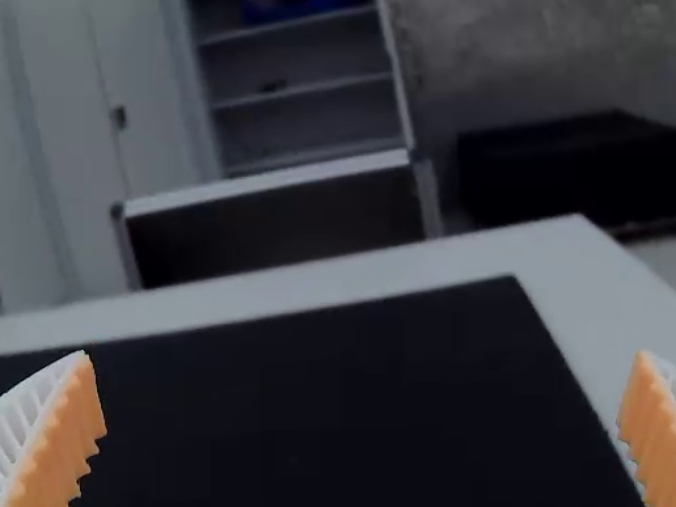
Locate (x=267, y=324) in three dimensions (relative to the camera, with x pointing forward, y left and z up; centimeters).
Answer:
(91.5, 8.9, -8.9)

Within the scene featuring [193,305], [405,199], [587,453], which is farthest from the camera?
[405,199]

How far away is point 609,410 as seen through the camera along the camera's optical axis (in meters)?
0.56

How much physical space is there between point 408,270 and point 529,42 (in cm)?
313.6

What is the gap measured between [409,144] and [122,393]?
2.56m

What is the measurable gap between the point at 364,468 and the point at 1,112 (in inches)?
138.79

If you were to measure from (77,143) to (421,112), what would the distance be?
188.4 centimetres

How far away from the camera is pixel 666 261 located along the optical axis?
2.84m

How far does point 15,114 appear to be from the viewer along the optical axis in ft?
11.50

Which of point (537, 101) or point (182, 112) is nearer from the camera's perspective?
point (182, 112)

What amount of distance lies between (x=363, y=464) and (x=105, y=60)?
334.8cm

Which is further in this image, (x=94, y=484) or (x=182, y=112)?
(x=182, y=112)

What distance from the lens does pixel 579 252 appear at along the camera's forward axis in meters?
0.96

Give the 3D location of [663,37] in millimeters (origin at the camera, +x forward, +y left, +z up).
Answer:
(3676, -1902, 1274)

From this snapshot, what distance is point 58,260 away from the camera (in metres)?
3.79

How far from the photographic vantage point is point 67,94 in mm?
3515

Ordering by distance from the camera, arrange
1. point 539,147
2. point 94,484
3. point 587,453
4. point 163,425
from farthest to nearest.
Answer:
point 539,147 > point 163,425 > point 94,484 > point 587,453

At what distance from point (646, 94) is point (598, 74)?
0.33 meters

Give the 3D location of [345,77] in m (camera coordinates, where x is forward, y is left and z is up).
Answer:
(3.674, -0.036, 0.909)

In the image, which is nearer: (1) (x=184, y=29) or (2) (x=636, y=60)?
(1) (x=184, y=29)

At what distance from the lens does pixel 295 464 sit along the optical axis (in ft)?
1.88

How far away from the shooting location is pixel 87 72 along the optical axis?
347.1 cm

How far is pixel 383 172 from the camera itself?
1667 millimetres
